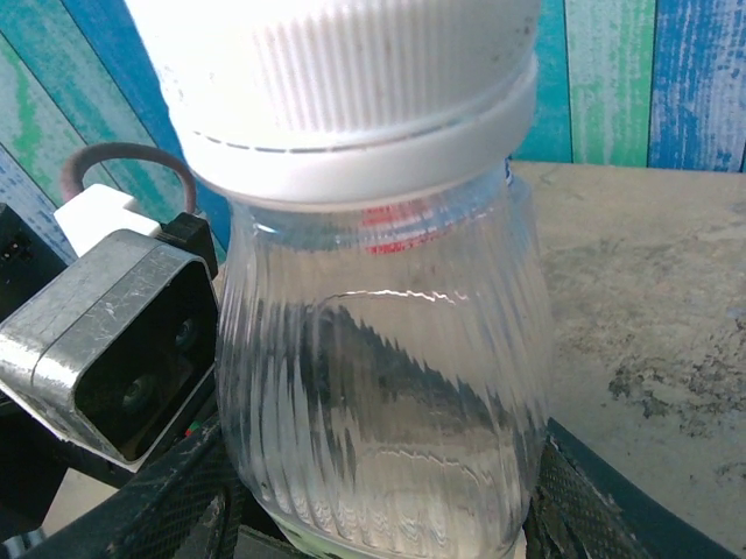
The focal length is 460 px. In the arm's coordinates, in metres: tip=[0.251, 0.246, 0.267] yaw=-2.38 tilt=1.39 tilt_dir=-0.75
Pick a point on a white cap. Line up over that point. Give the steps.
White cap: pixel (307, 101)
Spot straight below the gripper: (380, 432)
Error right in the image ~ 0.013 m (measured in the arm's xy plane; from this camera angle, the point appears left of the landing spot)
Error up in the image ~ 0.004 m
Image right, in the arm's axes = (cos(yaw), sin(yaw)) = (cos(-2.38), sin(-2.38)) = (-0.724, -0.690)
Image up, in the arm's axes = (-sin(yaw), cos(yaw)) = (0.690, -0.724)
Move = error right * image right + error up * image up = 0.013 * (-0.724, -0.690) + 0.004 * (0.690, -0.724) = (-0.007, -0.012) m
Target = tip + move = (0.251, 0.246) + (-0.007, -0.012) = (0.244, 0.234) m
Length of the move = sqrt((-0.007)**2 + (-0.012)**2) = 0.014 m
Already lined up (within 0.02 m)? 0.014 < 0.02, so yes
